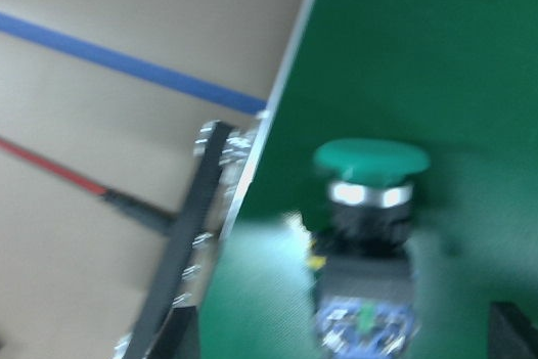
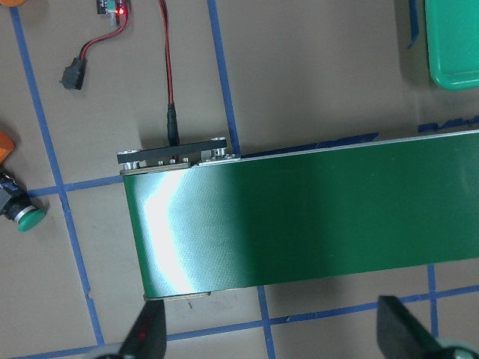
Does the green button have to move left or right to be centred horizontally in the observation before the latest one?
left
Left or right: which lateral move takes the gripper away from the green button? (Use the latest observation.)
right
